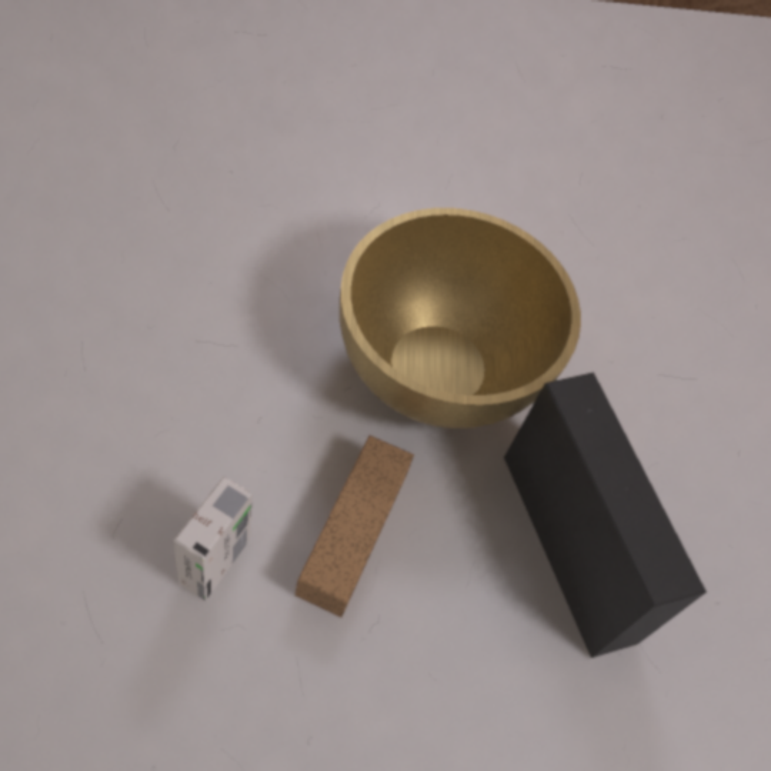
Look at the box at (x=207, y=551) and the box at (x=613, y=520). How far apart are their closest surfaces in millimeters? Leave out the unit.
129
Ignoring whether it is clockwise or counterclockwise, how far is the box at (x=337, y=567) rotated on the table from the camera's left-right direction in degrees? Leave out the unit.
68
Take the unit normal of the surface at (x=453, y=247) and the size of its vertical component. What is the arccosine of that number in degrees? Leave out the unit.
76
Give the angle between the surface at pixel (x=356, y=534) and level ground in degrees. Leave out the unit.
0
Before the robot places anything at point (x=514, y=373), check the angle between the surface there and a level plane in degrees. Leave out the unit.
48
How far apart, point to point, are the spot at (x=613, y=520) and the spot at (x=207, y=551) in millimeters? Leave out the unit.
158
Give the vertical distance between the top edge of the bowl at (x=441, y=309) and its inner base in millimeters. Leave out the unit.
55
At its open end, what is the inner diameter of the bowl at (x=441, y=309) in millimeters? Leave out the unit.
102
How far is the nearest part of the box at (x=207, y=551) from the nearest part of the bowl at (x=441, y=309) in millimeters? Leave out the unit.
77
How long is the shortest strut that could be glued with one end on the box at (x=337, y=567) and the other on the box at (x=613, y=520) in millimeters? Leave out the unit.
49
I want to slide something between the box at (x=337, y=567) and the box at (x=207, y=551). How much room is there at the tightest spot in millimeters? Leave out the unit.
29
